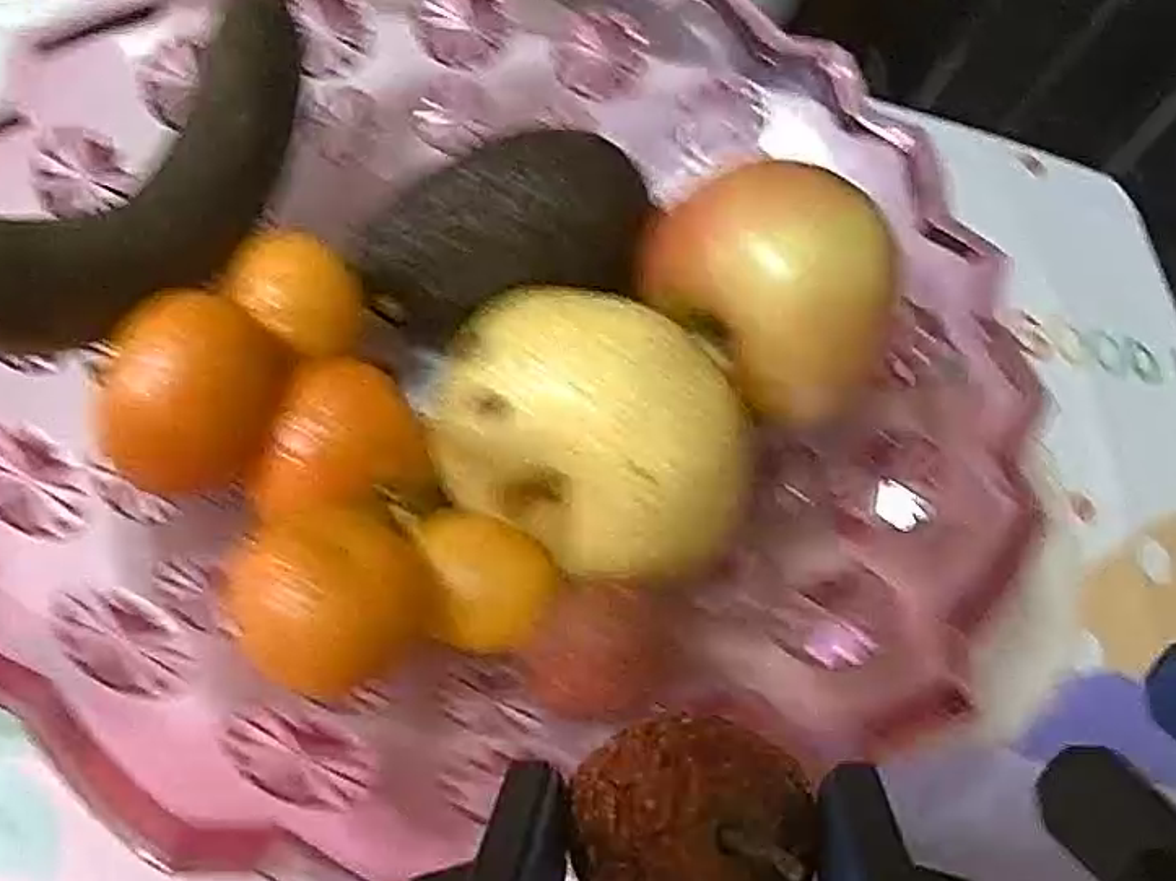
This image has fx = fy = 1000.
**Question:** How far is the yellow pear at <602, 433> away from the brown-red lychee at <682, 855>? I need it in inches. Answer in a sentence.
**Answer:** Taking depth into account, the yellow pear at <602, 433> and the brown-red lychee at <682, 855> are 4.3 inches apart.

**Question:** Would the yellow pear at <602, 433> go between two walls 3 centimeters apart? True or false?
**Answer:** false

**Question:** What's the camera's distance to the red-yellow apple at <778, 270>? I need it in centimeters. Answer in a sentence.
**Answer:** From the viewpoint of this photo, the red-yellow apple at <778, 270> is 21.8 centimeters away.

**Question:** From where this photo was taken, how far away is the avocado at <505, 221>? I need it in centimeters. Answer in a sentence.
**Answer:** The avocado at <505, 221> sits 22.9 centimeters from the camera.

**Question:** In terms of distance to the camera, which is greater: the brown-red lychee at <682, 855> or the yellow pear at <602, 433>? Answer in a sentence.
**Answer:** Between the yellow pear at <602, 433> and the brown-red lychee at <682, 855>, the one that lies farther from the camera is the yellow pear.

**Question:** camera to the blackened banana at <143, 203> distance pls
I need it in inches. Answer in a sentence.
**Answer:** From where the picture was taken, the blackened banana at <143, 203> is about 8.0 inches away.

